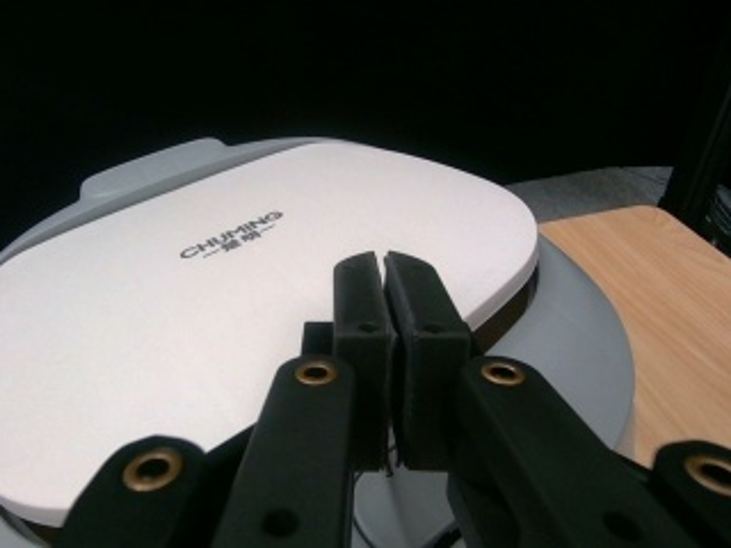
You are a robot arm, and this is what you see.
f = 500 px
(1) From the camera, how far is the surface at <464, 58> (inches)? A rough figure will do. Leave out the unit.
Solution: 47
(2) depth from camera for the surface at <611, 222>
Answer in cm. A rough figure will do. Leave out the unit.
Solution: 60
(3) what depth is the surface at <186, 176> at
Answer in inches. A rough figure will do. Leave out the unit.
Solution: 8
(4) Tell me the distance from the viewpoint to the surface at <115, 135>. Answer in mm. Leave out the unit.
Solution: 1136
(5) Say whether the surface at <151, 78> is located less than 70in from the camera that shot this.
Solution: Yes.
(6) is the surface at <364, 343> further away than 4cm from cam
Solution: Yes.
